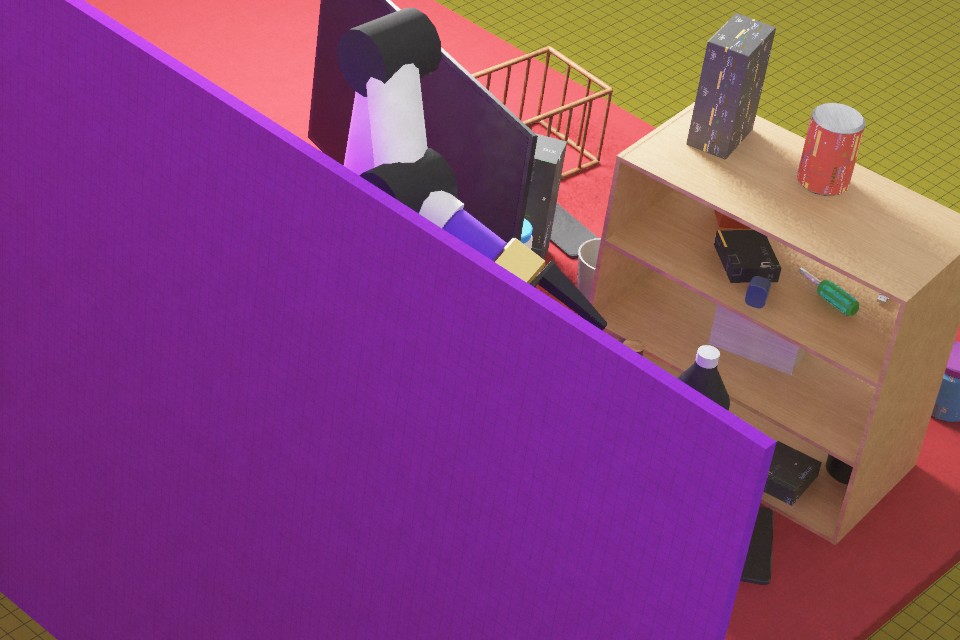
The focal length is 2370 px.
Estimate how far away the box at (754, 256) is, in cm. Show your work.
Physical span ≈ 7.9 cm
Opposite edges: (719, 256), (775, 256)
Span in pixels = 775 − 719 = 56 px
Depth = focal length × physical span ÷ span in pixels = 2370 × 7.9 ÷ 56 = 334.3 cm
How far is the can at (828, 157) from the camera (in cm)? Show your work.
Physical span ≈ 12.7 cm
Opposite edges: (819, 194), (842, 104)
Span in pixels = √((842 − 819)² + (194 − 104)²) = 93 px
Depth = focal length × physical span ÷ span in pixels = 2370 × 12.7 ÷ 93 = 323.6 cm
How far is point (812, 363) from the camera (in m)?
3.438
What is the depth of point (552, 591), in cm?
295.4
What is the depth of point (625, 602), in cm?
286.6
